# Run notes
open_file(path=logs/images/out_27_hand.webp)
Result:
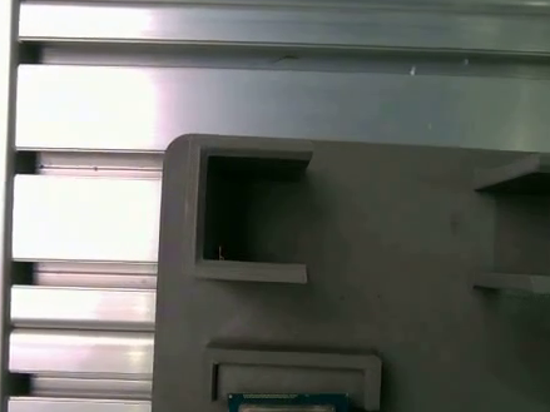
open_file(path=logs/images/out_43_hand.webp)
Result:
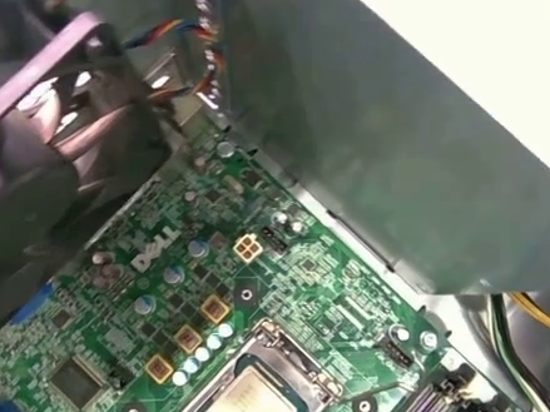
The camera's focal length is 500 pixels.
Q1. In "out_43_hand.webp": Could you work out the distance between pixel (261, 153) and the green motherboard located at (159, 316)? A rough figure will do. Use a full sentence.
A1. The distance from pixel (261, 153) to the green motherboard located at (159, 316) is 10 cm.

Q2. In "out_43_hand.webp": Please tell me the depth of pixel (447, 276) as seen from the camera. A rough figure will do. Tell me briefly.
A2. The depth of pixel (447, 276) is 19 cm.

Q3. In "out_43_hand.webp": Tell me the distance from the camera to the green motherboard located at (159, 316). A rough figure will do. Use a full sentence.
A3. From the lens, the green motherboard located at (159, 316) is about 23 cm away.

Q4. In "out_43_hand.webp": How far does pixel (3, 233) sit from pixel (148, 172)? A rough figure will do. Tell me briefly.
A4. The distance separating pixel (148, 172) and pixel (3, 233) is roughly 6 cm.

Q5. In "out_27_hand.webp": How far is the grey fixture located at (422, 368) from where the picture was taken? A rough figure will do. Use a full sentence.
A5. The camera sees the grey fixture located at (422, 368) at a depth of 17 cm.

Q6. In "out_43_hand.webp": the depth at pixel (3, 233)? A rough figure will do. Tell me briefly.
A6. The camera is separated from pixel (3, 233) by 13 cm.

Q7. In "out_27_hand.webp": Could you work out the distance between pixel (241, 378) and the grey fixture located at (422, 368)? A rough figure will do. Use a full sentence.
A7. The estimated distance from the grey fixture located at (422, 368) to pixel (241, 378) is 6 cm.

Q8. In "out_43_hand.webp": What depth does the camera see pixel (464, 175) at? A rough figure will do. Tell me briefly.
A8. The z-distance from the camera to pixel (464, 175) is 13 cm.

